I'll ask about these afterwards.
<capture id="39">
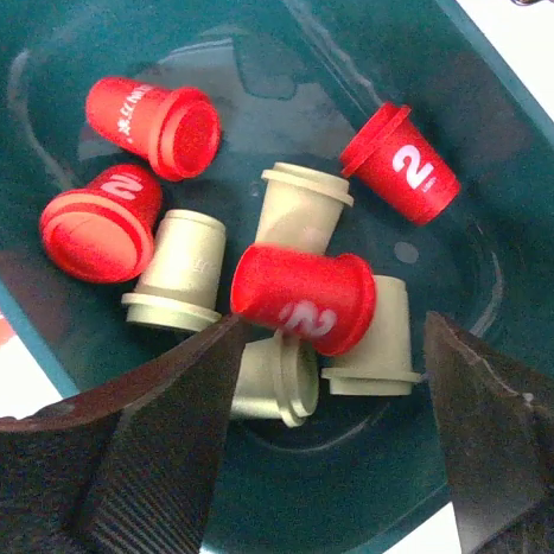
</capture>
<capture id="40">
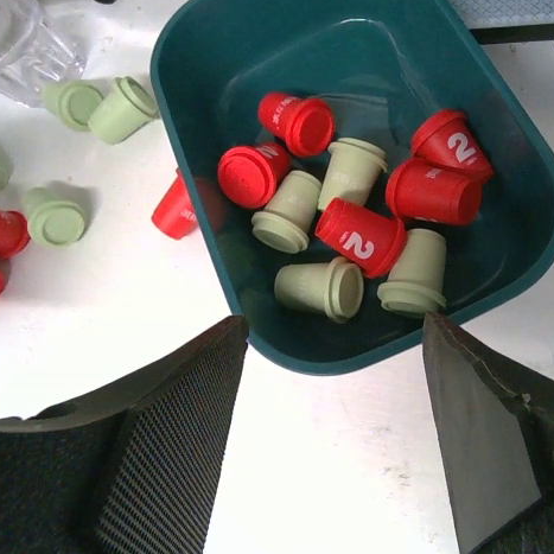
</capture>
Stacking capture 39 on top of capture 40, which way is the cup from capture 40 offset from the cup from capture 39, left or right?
Right.
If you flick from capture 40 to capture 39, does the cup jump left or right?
Left.
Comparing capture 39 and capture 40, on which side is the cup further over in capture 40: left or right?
Right.
